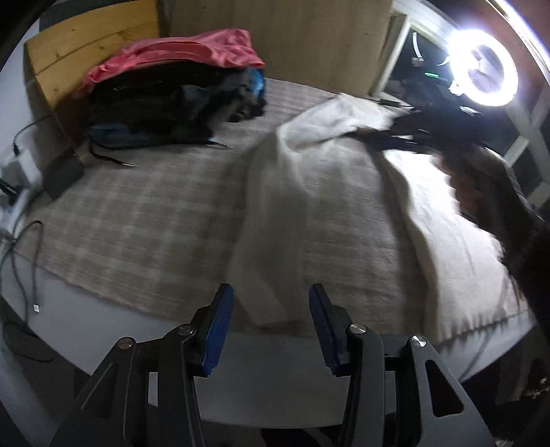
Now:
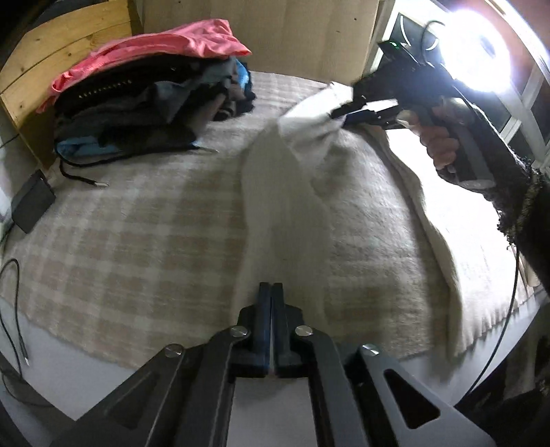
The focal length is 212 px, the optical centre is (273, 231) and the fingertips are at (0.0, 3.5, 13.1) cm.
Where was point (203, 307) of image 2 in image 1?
[204, 268]
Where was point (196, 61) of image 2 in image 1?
[217, 70]
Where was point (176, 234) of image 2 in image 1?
[190, 209]
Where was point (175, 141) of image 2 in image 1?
[195, 136]
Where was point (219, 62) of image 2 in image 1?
[236, 71]
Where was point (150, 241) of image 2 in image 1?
[168, 214]
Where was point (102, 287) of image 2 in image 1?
[123, 245]
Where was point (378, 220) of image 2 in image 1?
[363, 215]
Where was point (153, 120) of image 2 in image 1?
[179, 117]
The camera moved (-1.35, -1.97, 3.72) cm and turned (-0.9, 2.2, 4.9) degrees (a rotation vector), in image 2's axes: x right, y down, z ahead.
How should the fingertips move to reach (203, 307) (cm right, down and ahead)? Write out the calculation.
In image 1: (204, 268)
Lens distortion: too large to triangulate
Depth by eye ≈ 12.8 cm
Right of the camera ≈ -4.6 cm
Down from the camera ≈ 5.0 cm
From the fingertips = (right, down, depth) - fingertips = (-4.6, 5.0, 12.8) - (0.0, 3.5, 13.1) = (-4.6, 1.5, -0.3) cm
Is that point where the fingertips would close? maybe
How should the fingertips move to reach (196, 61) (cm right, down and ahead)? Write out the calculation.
In image 1: (217, 70)
Lens distortion: too large to triangulate
Depth by eye ≈ 15.1 cm
Right of the camera ≈ -7.8 cm
Down from the camera ≈ -17.1 cm
From the fingertips = (right, down, depth) - fingertips = (-7.8, -17.1, 15.1) - (0.0, 3.5, 13.1) = (-7.8, -20.6, 2.0) cm
Is that point where the fingertips would close? no
